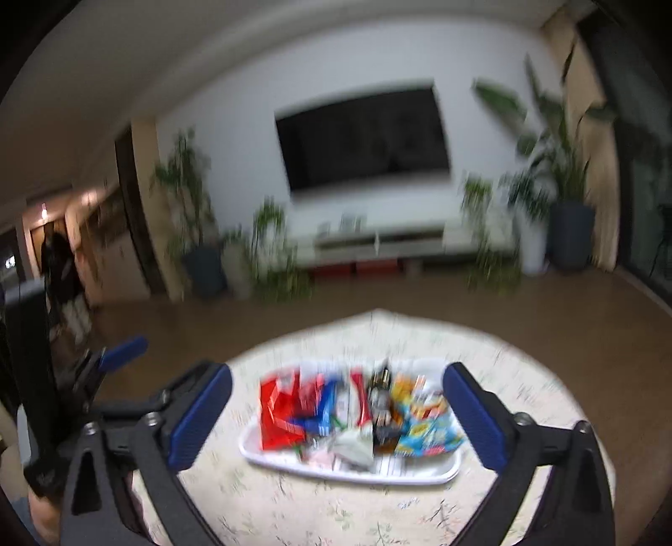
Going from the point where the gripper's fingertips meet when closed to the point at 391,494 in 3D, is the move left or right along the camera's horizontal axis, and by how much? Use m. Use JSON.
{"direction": "right", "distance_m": 0.057}

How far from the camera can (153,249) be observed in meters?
2.29

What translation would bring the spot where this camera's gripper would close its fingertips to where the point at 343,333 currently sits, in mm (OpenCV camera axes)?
(13, 51, 408)

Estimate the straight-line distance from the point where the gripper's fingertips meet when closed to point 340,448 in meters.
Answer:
0.17

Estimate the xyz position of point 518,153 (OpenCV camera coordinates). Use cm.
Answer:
(109.9, -83.9, 109.8)

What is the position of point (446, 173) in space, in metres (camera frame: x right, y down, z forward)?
(0.847, -0.916, 1.713)

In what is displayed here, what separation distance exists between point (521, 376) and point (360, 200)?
188.8 centimetres

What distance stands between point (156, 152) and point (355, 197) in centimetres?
236.6

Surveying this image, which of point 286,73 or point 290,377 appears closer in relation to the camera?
point 290,377

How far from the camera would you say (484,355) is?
37.5 cm

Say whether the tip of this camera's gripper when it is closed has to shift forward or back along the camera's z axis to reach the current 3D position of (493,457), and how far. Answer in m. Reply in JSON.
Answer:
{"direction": "back", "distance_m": 0.070}

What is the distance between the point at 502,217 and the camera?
1.49 metres

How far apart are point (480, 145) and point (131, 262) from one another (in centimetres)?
390.9

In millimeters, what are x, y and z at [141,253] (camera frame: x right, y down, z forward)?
(-2316, -465, 2393)

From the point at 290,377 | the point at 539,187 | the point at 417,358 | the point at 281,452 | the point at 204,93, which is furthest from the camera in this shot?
the point at 204,93

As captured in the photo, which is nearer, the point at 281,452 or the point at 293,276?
the point at 281,452

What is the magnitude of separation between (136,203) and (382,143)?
2.65 m

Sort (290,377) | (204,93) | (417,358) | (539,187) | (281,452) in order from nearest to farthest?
(281,452), (290,377), (417,358), (539,187), (204,93)

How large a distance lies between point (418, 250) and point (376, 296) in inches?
18.68

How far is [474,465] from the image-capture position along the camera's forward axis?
0.694ft

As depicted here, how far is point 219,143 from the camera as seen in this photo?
1977mm

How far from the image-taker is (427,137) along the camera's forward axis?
5.333 feet

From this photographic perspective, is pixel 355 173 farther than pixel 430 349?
Yes

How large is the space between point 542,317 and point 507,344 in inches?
13.83

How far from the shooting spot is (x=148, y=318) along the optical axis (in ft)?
7.30

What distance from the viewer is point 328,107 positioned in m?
1.68

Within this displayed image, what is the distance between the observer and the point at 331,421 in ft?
0.95
